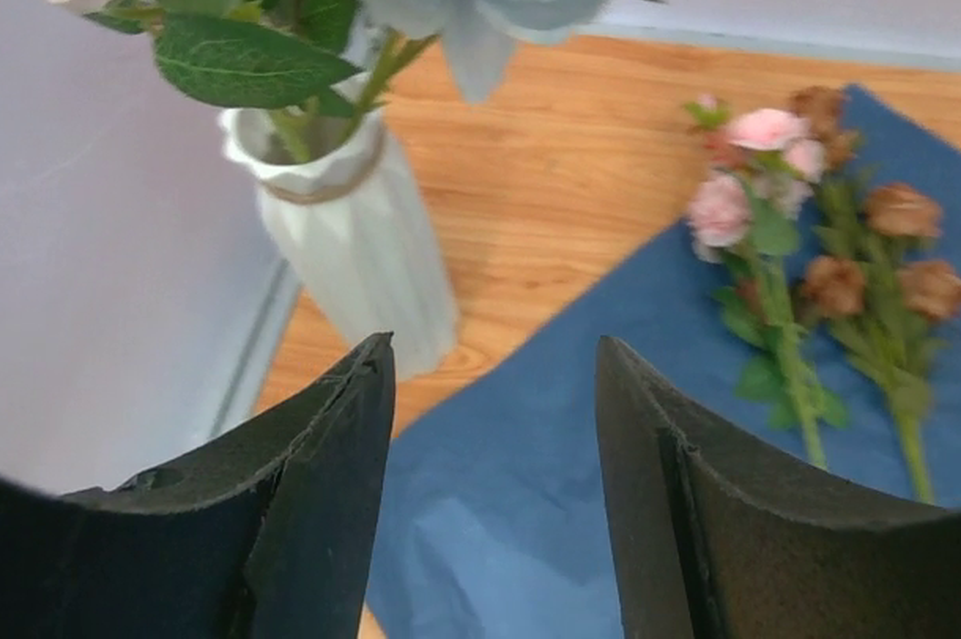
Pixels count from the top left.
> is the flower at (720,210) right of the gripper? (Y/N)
Y
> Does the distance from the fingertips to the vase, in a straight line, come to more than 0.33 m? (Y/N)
N
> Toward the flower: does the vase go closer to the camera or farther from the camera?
farther
